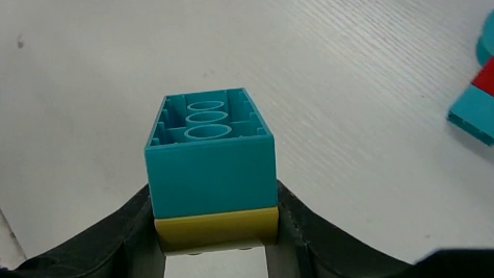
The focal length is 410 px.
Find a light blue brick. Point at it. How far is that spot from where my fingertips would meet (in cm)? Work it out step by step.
Where the fingertips would meet: at (215, 187), depth ≈ 14.9 cm
Light blue brick: at (211, 142), depth ≈ 9.7 cm
Forward = object depth - fingertip depth = 9.7 - 14.9 = -5.2 cm
Right of the fingertips ≈ -0.1 cm
Down from the fingertips ≈ -1.8 cm
Straight-line distance = √(forward² + right² + down²) = √((-5.2)² + (-0.1)² + (-1.8)²) = 5.5 cm
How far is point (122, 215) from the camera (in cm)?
10.6
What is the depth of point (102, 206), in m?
0.378
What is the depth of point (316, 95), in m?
0.303
